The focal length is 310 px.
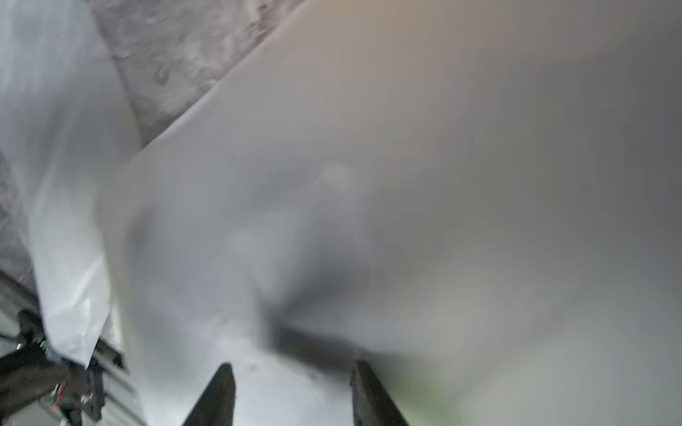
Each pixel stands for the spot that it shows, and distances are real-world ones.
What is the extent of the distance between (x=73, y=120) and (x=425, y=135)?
0.299 m

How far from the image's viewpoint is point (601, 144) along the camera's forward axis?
0.127m

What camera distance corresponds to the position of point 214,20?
17.7 centimetres

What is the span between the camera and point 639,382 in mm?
136

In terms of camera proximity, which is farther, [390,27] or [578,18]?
[390,27]

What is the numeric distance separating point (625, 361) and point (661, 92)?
0.298 ft

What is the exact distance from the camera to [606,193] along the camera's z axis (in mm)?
129

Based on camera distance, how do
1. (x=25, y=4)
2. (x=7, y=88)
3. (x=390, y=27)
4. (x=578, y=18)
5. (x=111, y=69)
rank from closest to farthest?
(x=578, y=18), (x=390, y=27), (x=111, y=69), (x=25, y=4), (x=7, y=88)

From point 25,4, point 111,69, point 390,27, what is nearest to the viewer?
point 390,27

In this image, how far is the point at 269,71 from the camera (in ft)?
0.556

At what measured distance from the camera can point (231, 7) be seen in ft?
0.563

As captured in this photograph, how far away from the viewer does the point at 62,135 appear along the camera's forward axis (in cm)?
25.9

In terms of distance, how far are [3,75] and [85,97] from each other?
0.548ft

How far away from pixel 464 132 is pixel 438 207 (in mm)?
32

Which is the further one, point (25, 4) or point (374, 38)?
point (25, 4)

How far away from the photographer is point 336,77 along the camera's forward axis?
157mm

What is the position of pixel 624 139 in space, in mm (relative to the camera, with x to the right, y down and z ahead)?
(97, -24, 124)

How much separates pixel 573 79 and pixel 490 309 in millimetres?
90

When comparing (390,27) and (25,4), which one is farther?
(25,4)

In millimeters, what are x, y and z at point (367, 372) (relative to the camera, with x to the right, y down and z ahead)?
(7, 43, 94)

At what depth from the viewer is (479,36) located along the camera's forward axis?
0.133 m

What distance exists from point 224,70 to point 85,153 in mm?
173

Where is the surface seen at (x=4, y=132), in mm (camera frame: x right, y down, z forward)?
(-392, -87, 308)
